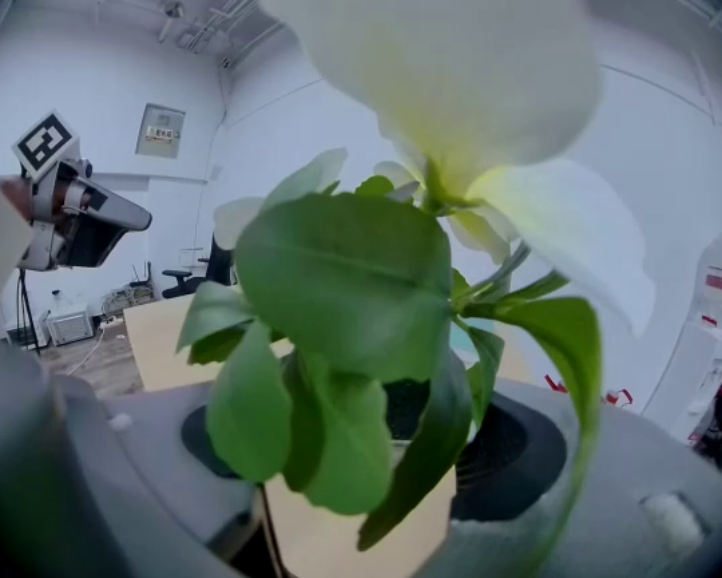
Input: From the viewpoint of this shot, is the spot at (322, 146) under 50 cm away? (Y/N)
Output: N
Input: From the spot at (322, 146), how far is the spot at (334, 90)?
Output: 40.8 cm
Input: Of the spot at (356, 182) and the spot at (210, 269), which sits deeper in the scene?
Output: the spot at (210, 269)
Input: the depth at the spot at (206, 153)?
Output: 159.1 cm
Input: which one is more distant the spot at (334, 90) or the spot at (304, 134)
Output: the spot at (304, 134)
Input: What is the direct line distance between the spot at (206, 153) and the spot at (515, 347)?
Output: 285.4 cm
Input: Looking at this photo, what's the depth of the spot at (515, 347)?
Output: 43.1 cm
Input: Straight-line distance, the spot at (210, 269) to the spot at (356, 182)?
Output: 117.3 cm
